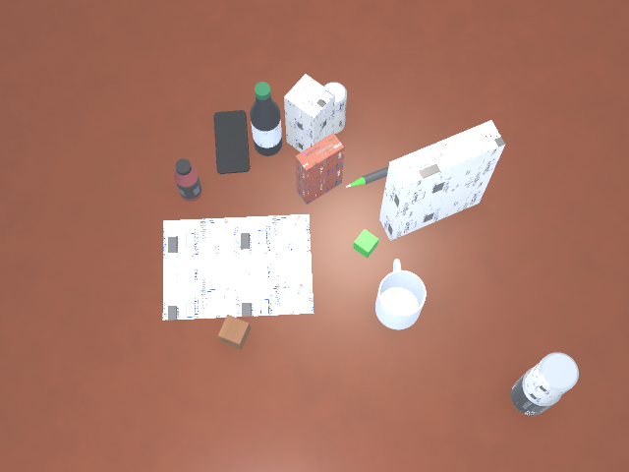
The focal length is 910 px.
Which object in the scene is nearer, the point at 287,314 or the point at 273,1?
the point at 287,314

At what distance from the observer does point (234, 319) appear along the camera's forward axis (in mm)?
1749

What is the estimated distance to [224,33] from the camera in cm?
202.3

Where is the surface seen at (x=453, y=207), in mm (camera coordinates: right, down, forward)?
(279, -56, 1836)

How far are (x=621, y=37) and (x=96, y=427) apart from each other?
1.38 meters

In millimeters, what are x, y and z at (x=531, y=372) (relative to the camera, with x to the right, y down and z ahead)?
(379, 238, 1600)

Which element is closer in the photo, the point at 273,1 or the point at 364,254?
the point at 364,254

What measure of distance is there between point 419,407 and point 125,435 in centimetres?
55.7

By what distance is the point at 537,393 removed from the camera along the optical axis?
1.59 metres

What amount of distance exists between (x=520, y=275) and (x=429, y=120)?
1.263ft

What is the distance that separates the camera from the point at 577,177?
1904mm

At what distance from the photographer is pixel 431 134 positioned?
1.94 m

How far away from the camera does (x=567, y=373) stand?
1526mm

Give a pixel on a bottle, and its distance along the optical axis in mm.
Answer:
(188, 180), 1794 mm

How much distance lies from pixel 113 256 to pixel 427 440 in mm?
716

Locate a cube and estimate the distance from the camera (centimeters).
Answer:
(234, 331), 174.1 centimeters

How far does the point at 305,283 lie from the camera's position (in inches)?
71.75

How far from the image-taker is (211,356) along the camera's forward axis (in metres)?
1.77
